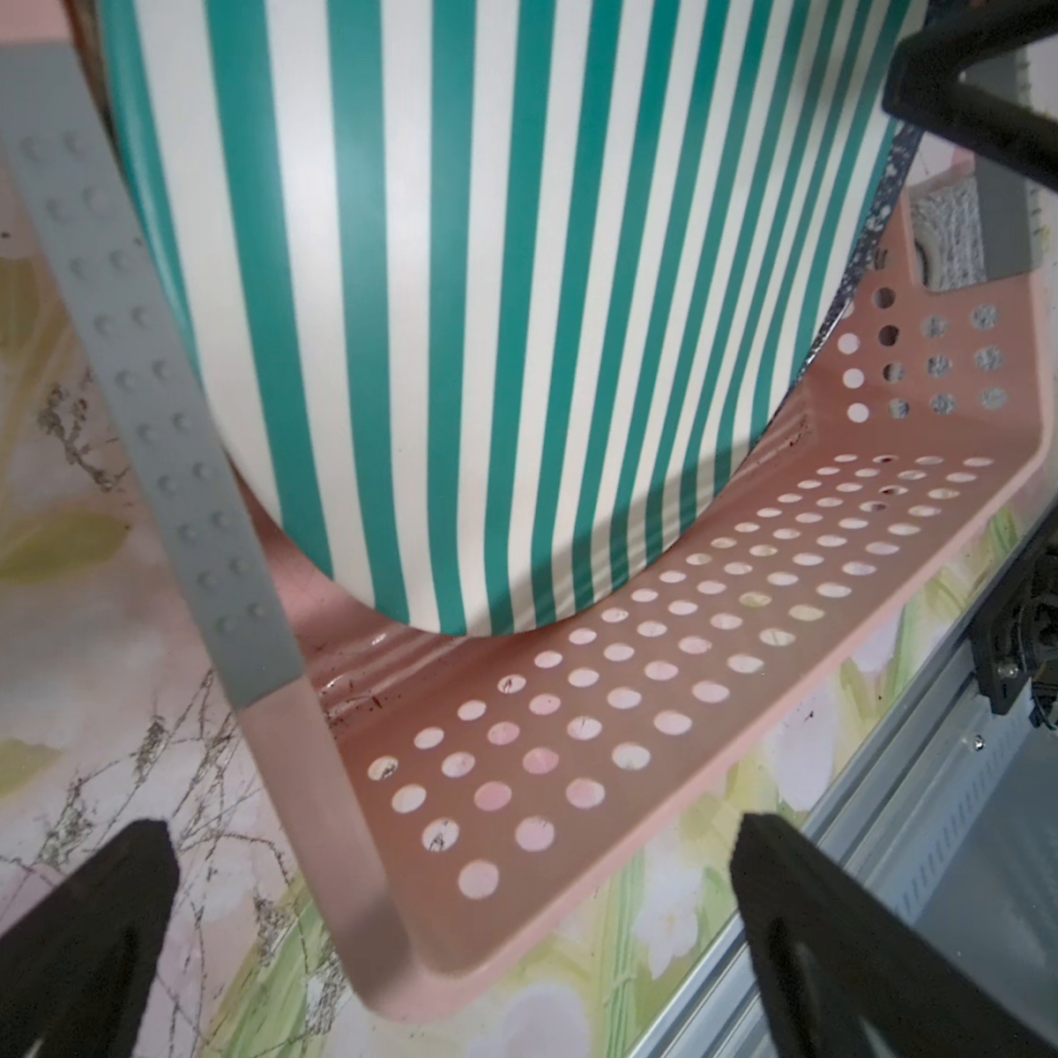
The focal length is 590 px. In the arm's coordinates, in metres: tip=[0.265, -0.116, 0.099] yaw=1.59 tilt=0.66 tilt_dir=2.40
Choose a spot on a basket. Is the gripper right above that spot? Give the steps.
Basket: at (474, 773)
Going straight down, the gripper lands at: (314, 701)
Offset right in the picture ≈ 0.026 m
Offset up in the picture ≈ -0.008 m
Picture right, in the arm's axes = (cos(yaw), sin(yaw)) = (cos(1.59), sin(1.59)) = (-0.019, 1.000)
Picture up, in the arm's axes = (-sin(yaw), cos(yaw)) = (-1.000, -0.019)
Move = offset right × picture right + offset up × picture up = 0.026 × (-0.019, 1.000) + (-0.008) × (-1.000, -0.019) = (0.008, 0.026) m
Goal = tip + move = (0.265, -0.116) + (0.008, 0.026) = (0.273, -0.090) m
Distance to move = √(0.008² + 0.026²) = 0.027 m
Lined up (within 0.02 m)? 0.027 ≥ 0.02, so no
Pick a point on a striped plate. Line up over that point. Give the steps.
Striped plate: at (503, 222)
Going straight down, the gripper lands at: (314, 701)
Offset right in the picture ≈ 0.025 m
Offset up in the picture ≈ 0.109 m
Picture right, in the arm's axes = (cos(yaw), sin(yaw)) = (cos(1.59), sin(1.59)) = (-0.019, 1.000)
Picture up, in the arm's axes = (-sin(yaw), cos(yaw)) = (-1.000, -0.019)
Move = offset right × picture right + offset up × picture up = 0.025 × (-0.019, 1.000) + 0.109 × (-1.000, -0.019) = (-0.109, 0.023) m
Goal = tip + move = (0.265, -0.116) + (-0.109, 0.023) = (0.156, -0.093) m
Distance to move = √((-0.109)² + 0.023²) = 0.111 m
Lined up already (within 0.02 m)? 0.111 ≥ 0.02, so no
